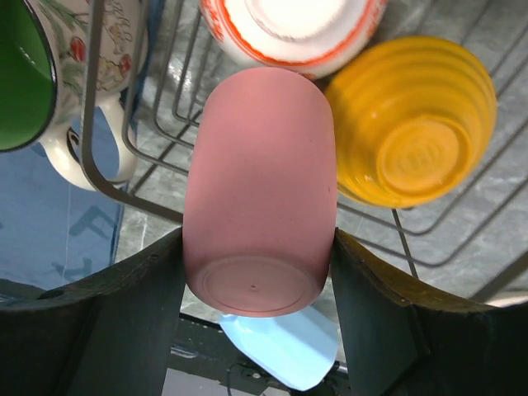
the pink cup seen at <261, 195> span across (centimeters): 6.2
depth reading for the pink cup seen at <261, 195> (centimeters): 11.8
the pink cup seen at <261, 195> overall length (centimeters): 11.3
